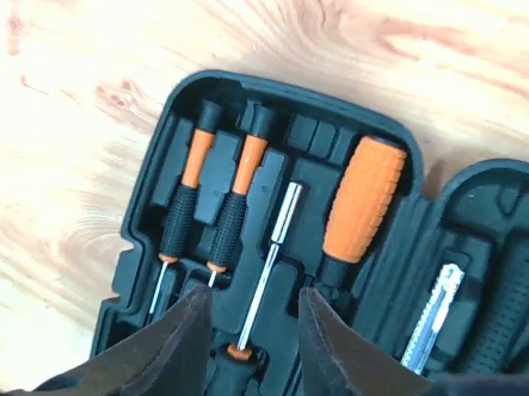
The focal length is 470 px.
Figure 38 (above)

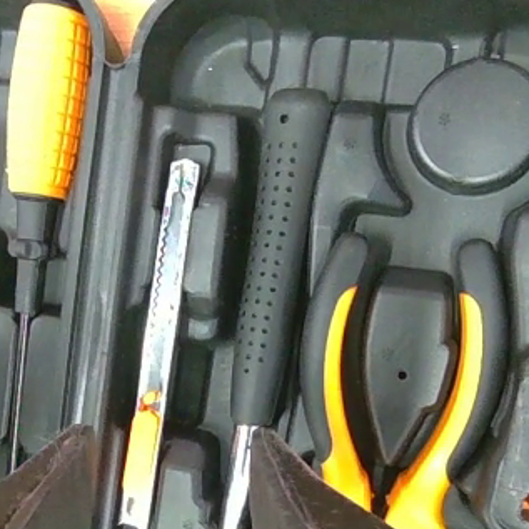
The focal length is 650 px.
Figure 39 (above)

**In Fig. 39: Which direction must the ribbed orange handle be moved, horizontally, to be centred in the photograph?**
right

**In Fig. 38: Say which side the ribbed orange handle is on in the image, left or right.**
right

